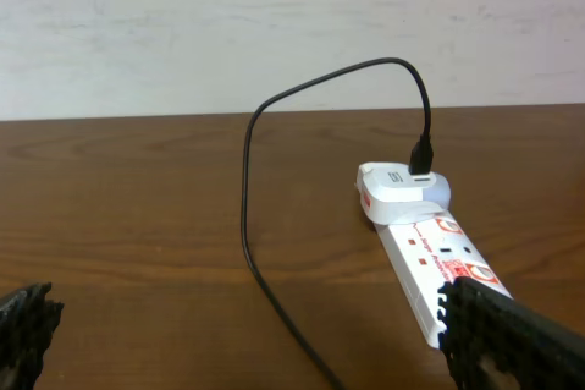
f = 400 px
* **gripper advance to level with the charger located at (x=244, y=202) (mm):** 286
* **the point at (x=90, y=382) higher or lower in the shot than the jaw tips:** lower
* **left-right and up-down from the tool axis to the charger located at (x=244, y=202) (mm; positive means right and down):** 5, 123
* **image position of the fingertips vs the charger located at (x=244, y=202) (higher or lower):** lower
